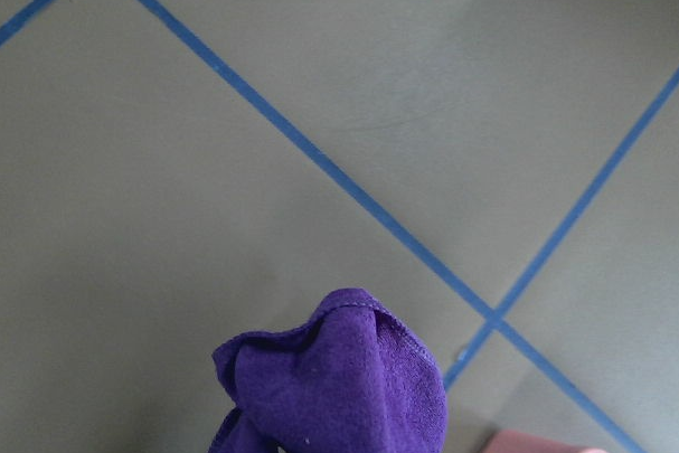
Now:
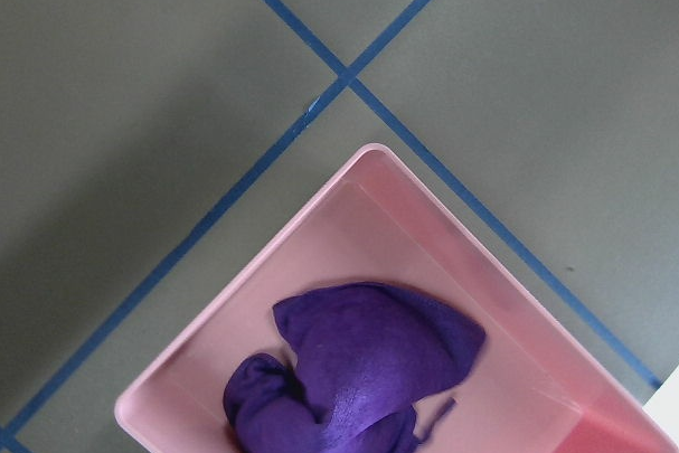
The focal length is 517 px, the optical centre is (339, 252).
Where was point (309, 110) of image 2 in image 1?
[459, 357]
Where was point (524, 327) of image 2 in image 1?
out of view
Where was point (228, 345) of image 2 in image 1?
out of view
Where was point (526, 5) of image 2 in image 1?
[649, 229]
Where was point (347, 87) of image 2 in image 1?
[494, 330]
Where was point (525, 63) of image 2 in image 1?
[654, 287]
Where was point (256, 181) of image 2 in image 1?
hidden
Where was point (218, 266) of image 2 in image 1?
out of view
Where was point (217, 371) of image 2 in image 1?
out of view
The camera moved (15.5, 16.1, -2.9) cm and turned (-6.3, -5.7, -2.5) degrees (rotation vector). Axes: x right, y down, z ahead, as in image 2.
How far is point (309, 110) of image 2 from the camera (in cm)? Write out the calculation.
Same point in image 1: (459, 357)
Lens distortion: small
Corrected for the turn = (459, 357) rotated by (6.3, 5.7, 2.5) degrees = (509, 307)
Disparity in x = 509 - 309 = 200 px
Pixels from centre = 509 - 339 = 170 px
Depth = (focal length * move right - pixels from centre * move ahead) / disparity = (517 * 15.5 - 170 * (-2.9)) / 200 = (8013.5 - (-493)) / 200 = 8506.5 / 200 = 42.5 cm
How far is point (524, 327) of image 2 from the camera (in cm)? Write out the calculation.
Same point in image 1: out of view, so can't triangulate
Estimated depth: about 42.6 cm
